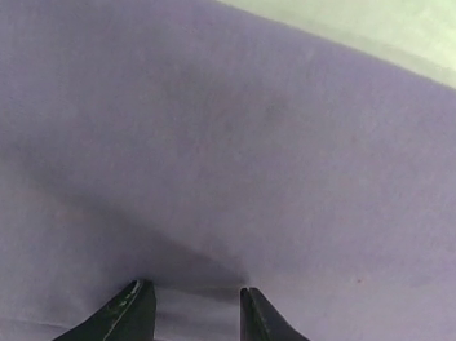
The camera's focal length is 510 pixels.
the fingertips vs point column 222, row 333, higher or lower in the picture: Higher.
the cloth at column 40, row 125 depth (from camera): 124 millimetres.
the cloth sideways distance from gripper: Left by 37 millimetres.
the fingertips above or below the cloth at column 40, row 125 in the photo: Below.
